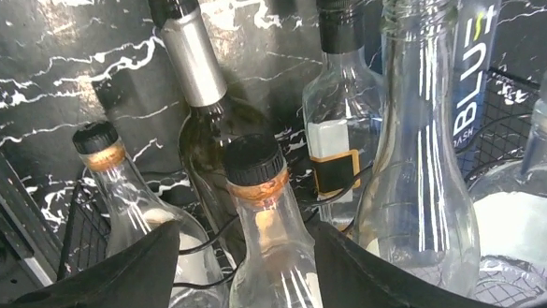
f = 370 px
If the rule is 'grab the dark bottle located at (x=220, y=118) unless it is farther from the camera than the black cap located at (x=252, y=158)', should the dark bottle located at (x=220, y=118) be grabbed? no
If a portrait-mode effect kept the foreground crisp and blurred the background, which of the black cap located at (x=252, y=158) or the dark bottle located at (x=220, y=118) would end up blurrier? the dark bottle
